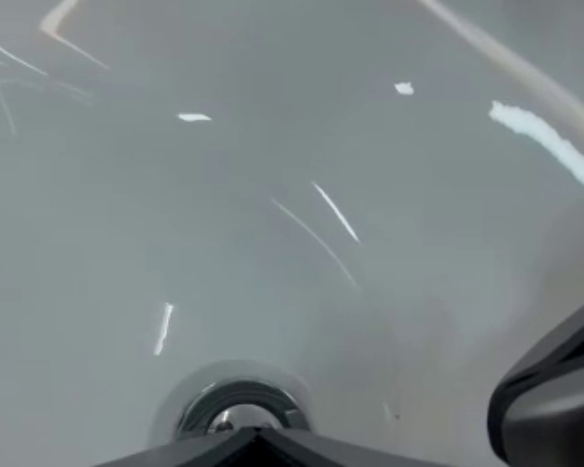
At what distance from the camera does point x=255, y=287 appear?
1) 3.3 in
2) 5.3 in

2

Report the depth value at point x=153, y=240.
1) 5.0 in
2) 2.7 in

1

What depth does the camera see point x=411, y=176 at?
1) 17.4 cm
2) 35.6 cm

1

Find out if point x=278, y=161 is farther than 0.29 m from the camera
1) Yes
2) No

2

